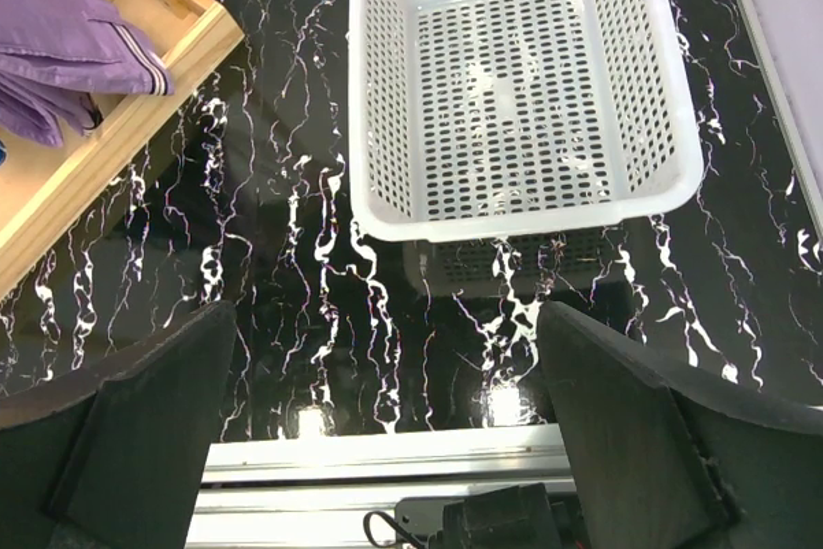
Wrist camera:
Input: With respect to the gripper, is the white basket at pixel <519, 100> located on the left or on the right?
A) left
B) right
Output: B
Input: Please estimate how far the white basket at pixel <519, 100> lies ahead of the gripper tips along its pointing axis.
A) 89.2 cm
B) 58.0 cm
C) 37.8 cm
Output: C
